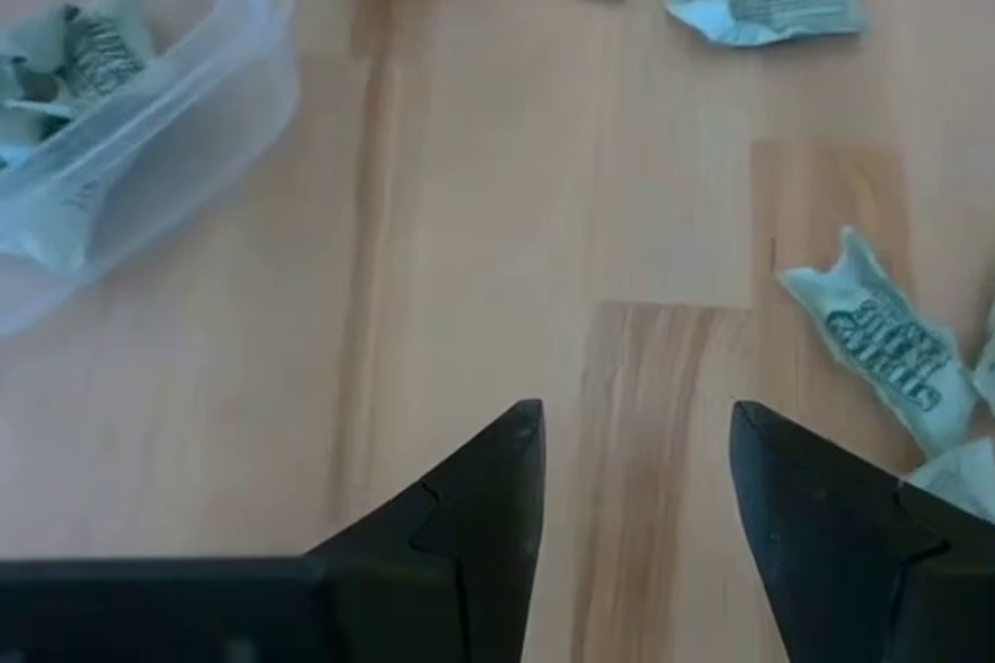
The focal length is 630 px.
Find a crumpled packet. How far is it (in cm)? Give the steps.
Location: (880, 332)
Edges: (824, 271), (969, 427)
Span in pixels = sqrt((969 - 824)^2 + (427 - 271)^2) = 213 px
Physical span: about 5.0 cm
Depth = focal length * physical span / span in pixels = 630 * 5.0 / 213 = 14.8 cm
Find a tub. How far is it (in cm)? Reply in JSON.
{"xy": [90, 119], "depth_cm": 11.1}
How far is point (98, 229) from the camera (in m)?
0.149
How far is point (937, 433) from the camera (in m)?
0.148
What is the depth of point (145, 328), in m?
0.148
